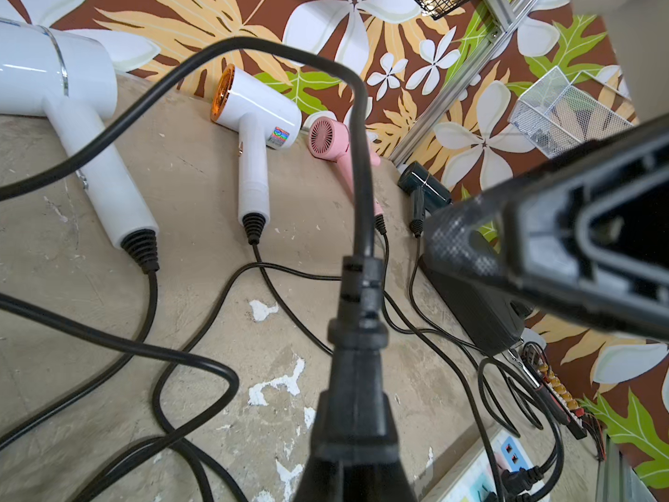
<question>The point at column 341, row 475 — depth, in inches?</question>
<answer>2.7 in</answer>
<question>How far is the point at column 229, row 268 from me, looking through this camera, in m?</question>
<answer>0.313 m</answer>
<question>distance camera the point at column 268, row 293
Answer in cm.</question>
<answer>32.3 cm</answer>
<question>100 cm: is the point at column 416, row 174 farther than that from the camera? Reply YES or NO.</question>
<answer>NO</answer>
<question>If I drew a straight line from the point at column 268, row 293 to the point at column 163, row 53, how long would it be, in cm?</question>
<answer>35.9 cm</answer>
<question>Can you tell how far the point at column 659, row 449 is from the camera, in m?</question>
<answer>0.546 m</answer>
